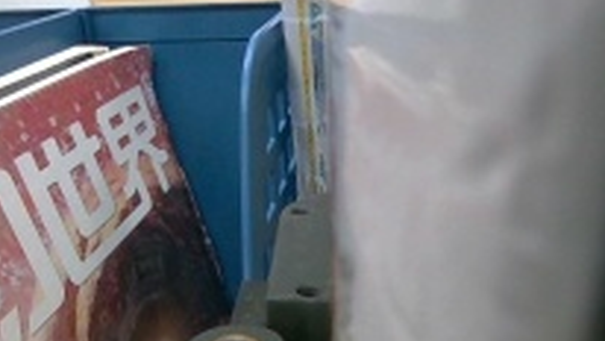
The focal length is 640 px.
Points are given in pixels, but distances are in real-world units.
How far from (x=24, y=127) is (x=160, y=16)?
0.084m

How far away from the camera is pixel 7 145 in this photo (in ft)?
0.554

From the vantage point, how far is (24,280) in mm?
164

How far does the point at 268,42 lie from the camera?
0.181 metres

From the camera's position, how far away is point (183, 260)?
246 millimetres

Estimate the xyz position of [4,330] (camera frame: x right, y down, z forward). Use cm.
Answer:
(-7.1, 3.8, 15.4)

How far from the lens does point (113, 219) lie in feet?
0.680

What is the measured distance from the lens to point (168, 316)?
229mm

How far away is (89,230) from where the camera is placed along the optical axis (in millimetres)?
194

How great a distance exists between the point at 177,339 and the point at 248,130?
104 millimetres

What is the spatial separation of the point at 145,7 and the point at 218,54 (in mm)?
32

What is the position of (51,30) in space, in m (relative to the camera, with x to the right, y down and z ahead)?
(-0.085, -0.047, 0.225)

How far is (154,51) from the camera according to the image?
24.9cm

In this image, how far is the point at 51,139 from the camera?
0.186m

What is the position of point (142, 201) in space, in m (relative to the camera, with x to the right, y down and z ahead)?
(-0.056, 0.011, 0.226)

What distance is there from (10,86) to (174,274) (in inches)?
3.44
